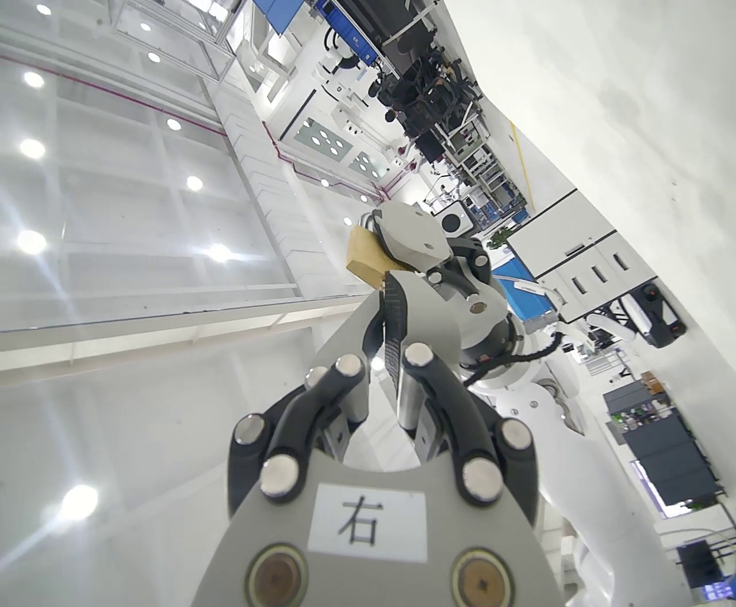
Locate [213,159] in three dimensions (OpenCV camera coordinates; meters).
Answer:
(-2.870, -2.468, 5.086)

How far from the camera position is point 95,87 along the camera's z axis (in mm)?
4260

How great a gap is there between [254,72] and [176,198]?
3.927 meters

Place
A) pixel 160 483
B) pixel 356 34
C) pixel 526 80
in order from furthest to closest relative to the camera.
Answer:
1. pixel 160 483
2. pixel 356 34
3. pixel 526 80

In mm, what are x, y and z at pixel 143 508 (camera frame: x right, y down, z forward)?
(-2240, 2209, 2547)

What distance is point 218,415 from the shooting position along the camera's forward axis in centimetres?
334.3

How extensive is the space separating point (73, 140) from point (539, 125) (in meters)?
5.894

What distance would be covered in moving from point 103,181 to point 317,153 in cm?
475.0

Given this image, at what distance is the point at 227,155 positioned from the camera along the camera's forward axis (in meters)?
5.361

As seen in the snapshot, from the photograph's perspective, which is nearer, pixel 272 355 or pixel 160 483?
pixel 160 483

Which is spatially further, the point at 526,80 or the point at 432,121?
the point at 432,121

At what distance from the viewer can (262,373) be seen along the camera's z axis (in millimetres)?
3890

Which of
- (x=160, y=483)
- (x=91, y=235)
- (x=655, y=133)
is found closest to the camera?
(x=655, y=133)

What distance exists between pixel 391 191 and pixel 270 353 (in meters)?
5.993

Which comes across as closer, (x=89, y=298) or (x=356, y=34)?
(x=356, y=34)

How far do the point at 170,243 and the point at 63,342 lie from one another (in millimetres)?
1940

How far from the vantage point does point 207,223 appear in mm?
4429

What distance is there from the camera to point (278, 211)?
15.898ft

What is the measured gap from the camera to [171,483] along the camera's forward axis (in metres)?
2.783

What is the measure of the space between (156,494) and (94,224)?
3.394 meters

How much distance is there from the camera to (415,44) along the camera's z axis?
10.853 feet

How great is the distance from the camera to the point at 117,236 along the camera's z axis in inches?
139.15

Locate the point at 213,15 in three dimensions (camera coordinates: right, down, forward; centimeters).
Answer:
(-147.7, -268.0, 246.6)
